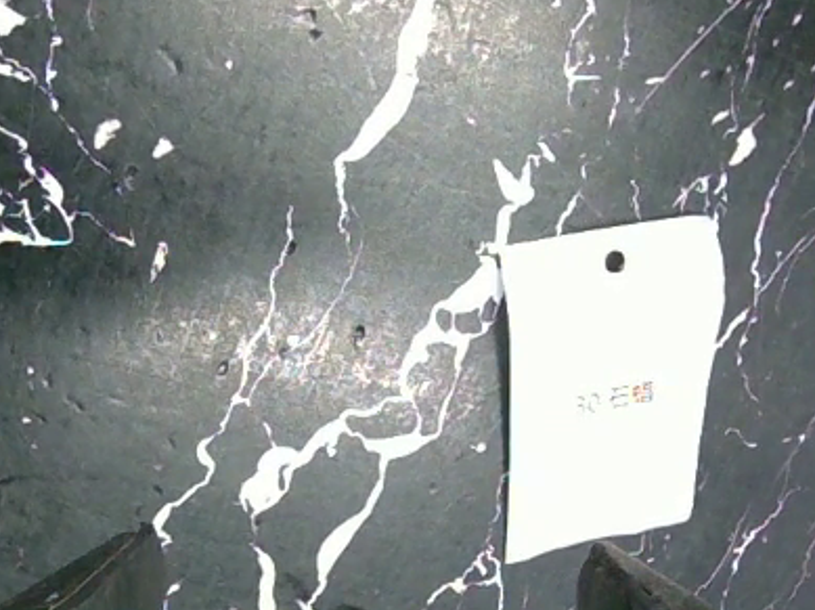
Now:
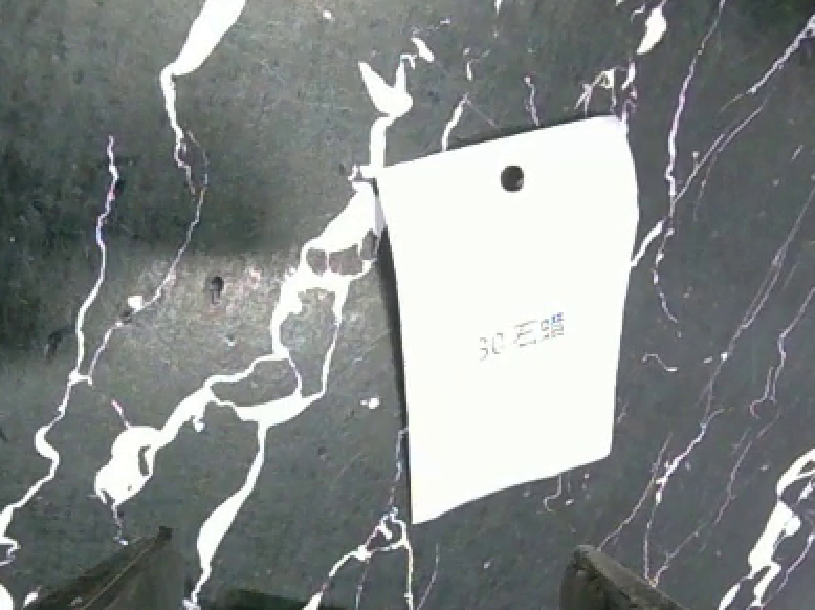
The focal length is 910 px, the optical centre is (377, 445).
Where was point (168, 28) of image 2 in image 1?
[345, 124]
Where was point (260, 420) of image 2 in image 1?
[383, 452]
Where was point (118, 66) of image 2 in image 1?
[303, 151]
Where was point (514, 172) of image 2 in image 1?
[616, 257]
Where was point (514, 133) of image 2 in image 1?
[618, 224]
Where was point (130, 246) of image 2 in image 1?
[295, 294]
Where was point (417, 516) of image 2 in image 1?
[511, 557]
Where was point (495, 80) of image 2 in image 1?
[604, 180]
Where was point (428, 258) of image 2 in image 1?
[539, 324]
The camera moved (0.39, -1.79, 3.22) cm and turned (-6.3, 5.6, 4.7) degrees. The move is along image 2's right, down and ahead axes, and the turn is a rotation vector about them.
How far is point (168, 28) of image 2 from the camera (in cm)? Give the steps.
Same point in image 1: (345, 124)
Lens distortion: small
With the camera's turn undone = (345, 124) rotated by (6.3, -5.6, -4.7) degrees = (220, 10)
Parallax in x = 220 − 168 = 52 px
Pixels from centre = 220 − 377 = -157 px
Depth = (focal length × move right − pixels from centre × move ahead) ÷ parallax = (910 × 0.39 − (-157) × 3.22) ÷ 52 = (354.9 − (-505.54)) ÷ 52 = 860.44 ÷ 52 = 16.5 cm
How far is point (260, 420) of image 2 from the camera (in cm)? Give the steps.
Same point in image 1: (383, 452)
Lens distortion: small
With the camera's turn undone = (383, 452) rotated by (6.3, -5.6, -4.7) degrees = (290, 355)
Parallax in y = 355 − 420 = -65 px
Pixels from centre = 355 − 445 = -90 px
Depth = (focal length × move down − pixels from centre × move ahead) ÷ parallax = (910 × (-1.79) − (-90) × 3.22) ÷ (-65) = (-1628.9 − (-289.8)) ÷ (-65) = -1339.1 ÷ (-65) = 20.6 cm
